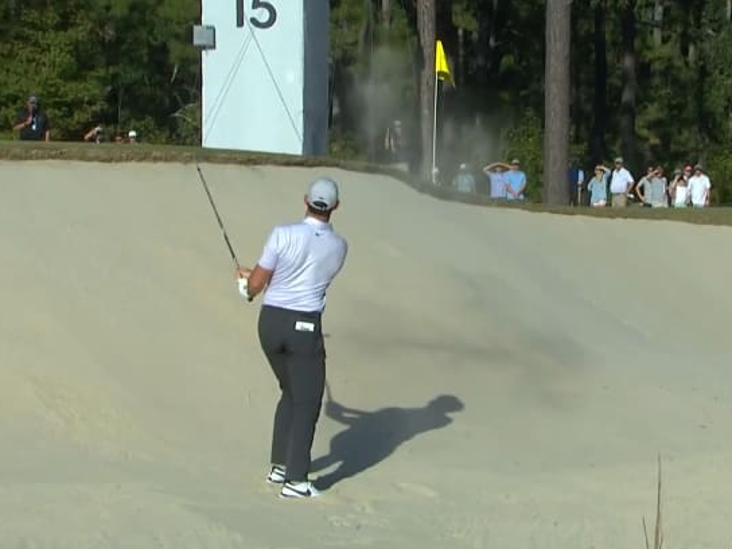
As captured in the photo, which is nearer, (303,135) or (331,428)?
(331,428)

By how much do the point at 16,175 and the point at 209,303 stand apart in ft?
8.19

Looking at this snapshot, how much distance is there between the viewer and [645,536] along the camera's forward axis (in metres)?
8.63

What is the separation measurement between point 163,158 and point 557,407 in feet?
16.1

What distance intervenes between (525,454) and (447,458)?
2.11ft

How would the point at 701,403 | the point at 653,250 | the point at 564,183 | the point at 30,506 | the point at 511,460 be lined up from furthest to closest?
the point at 564,183 → the point at 653,250 → the point at 701,403 → the point at 511,460 → the point at 30,506

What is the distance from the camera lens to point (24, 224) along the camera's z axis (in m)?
13.5

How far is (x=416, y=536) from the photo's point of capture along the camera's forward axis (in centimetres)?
897

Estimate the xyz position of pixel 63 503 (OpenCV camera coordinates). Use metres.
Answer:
(-1.73, 1.31, 8.93)

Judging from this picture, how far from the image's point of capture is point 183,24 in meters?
31.2

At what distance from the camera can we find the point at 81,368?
1161 centimetres

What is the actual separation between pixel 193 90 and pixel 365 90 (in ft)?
13.5

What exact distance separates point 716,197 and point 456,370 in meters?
27.0

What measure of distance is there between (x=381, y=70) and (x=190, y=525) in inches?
1113

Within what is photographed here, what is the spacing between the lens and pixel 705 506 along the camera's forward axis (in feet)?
31.9

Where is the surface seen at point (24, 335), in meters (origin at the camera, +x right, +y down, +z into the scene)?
(-2.60, 0.47, 11.92)

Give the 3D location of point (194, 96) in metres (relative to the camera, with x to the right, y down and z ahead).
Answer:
(-3.93, -4.08, 35.54)

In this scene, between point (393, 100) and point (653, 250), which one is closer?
point (653, 250)

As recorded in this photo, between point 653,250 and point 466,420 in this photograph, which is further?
point 653,250

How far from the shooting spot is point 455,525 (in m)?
9.22

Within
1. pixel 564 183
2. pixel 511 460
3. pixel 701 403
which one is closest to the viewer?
pixel 511 460

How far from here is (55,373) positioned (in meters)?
11.5

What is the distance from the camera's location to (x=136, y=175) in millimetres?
14828
